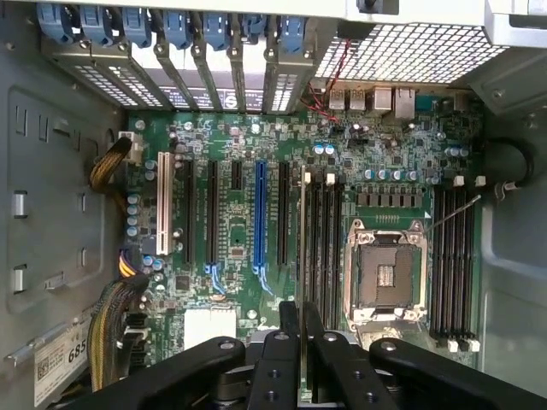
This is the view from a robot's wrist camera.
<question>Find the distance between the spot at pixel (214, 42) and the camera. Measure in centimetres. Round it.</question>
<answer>18</answer>
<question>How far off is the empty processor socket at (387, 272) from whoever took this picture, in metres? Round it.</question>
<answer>0.31</answer>
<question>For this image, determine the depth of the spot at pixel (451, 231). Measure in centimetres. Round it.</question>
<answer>31</answer>
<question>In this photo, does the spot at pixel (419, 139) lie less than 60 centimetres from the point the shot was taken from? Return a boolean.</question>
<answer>true</answer>
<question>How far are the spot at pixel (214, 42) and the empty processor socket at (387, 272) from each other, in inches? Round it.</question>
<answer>9</answer>
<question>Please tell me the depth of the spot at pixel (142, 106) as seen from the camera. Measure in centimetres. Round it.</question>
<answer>28</answer>
